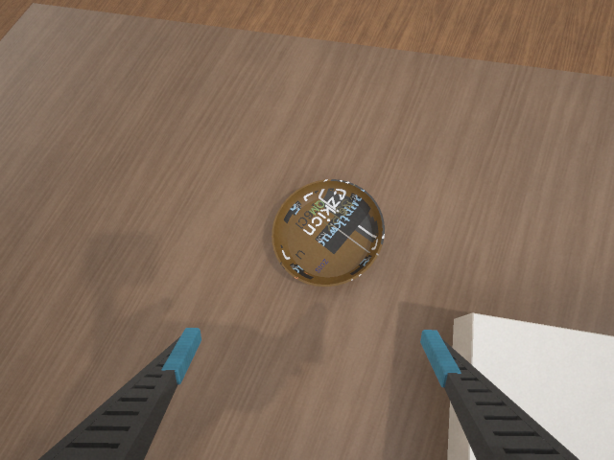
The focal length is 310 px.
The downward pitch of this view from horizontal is 66 degrees.
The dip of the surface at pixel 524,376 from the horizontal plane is 0 degrees.
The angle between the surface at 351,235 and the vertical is 90 degrees.
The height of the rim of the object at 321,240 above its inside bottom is 12 mm.
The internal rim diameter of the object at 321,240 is 79 mm.
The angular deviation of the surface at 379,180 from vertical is 90 degrees.
